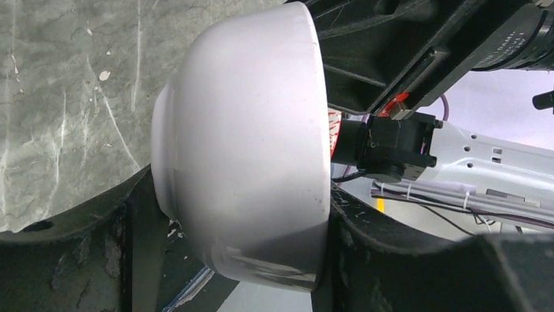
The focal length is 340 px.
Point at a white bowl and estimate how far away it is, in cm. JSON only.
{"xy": [239, 162], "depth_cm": 9.0}
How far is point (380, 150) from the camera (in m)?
0.401
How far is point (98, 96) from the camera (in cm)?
22.2
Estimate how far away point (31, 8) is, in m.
0.185
